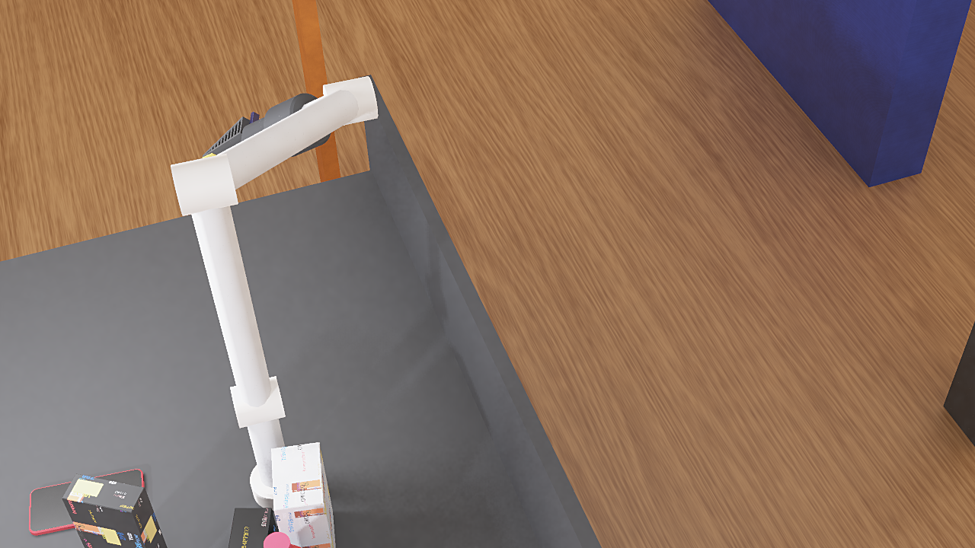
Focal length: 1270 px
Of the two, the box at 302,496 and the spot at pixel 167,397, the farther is the spot at pixel 167,397.
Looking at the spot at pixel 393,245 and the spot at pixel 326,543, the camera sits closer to the spot at pixel 326,543.
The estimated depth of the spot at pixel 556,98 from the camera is 3.23 m.
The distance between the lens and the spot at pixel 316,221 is 2.05 m.
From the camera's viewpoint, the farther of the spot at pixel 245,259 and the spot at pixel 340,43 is the spot at pixel 340,43.
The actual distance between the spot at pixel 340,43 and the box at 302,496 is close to 2.13 m.
